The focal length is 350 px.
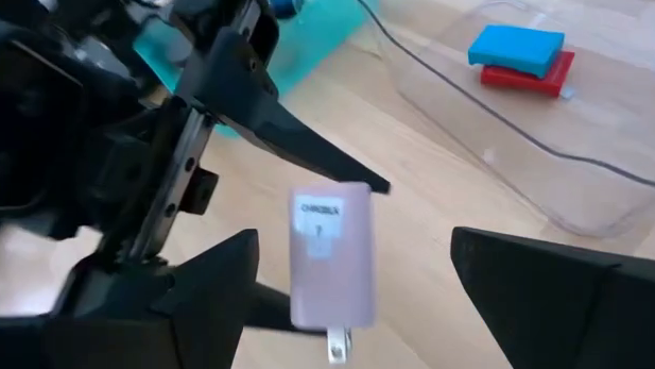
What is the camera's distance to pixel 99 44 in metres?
0.436

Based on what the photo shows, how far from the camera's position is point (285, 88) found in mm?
388

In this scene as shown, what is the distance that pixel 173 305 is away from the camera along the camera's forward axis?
0.061 m

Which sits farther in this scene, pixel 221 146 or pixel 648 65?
pixel 221 146

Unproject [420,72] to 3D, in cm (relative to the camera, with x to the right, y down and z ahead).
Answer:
(9.2, -11.0, 34.1)

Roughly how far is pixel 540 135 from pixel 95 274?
304mm

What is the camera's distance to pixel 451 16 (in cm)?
35.9

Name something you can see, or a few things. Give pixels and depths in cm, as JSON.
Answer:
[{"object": "red block", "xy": [537, 83], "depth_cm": 27.4}, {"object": "blue block", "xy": [516, 45], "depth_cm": 27.5}]

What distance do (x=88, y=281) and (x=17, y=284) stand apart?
41.9cm

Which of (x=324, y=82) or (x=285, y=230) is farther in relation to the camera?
(x=324, y=82)

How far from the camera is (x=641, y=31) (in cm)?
28.3

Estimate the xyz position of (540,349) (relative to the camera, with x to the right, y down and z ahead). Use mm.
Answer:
(44, 34, 71)

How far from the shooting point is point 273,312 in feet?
0.395

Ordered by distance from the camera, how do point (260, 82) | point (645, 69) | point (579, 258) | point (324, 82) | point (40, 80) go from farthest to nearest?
point (324, 82)
point (645, 69)
point (260, 82)
point (40, 80)
point (579, 258)

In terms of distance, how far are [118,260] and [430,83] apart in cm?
29.7

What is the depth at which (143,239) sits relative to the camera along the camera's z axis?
0.135 metres

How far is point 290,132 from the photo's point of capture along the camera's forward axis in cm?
12.5

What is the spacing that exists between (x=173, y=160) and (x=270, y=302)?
6.9 centimetres
